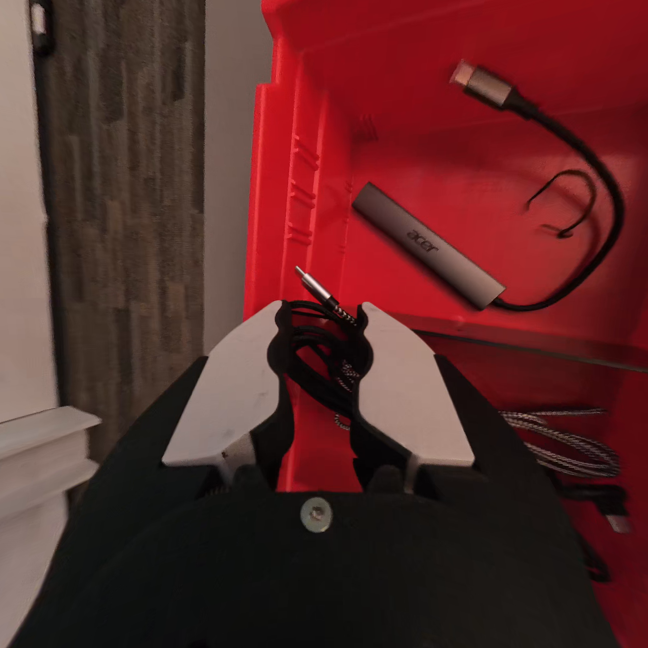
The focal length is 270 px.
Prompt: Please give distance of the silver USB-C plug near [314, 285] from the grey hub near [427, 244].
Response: 0.096 meters

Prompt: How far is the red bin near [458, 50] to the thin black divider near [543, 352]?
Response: 0.144 meters

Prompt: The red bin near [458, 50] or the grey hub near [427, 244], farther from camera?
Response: The grey hub

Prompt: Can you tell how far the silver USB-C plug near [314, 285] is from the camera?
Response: 0.141 meters

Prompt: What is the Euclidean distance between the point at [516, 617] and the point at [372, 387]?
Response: 0.049 meters

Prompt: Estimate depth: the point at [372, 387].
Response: 0.081 meters

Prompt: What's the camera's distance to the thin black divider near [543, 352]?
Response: 0.115 meters

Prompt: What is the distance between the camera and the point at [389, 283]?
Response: 0.211 meters

